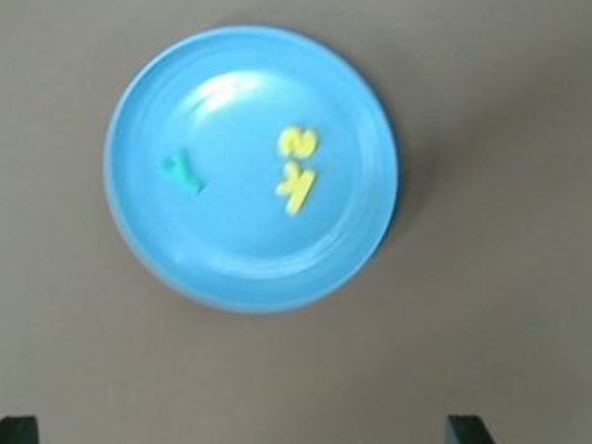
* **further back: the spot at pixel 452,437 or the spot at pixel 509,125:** the spot at pixel 509,125
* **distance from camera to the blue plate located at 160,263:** 49.0 centimetres
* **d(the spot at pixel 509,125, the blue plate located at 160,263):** 25.8 centimetres
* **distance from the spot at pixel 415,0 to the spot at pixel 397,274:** 19.0 centimetres
